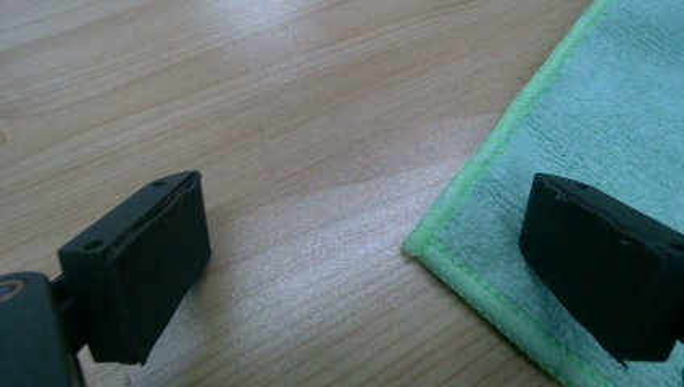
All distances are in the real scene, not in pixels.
As the crow flies, point (x=134, y=247) to point (x=405, y=218) is 6.9 cm.
The difference in camera distance, point (x=563, y=45) minus point (x=134, y=247), is 6.7 cm.
Measured from the camera, the farther of point (x=278, y=153) and point (x=573, y=341) is point (x=278, y=153).
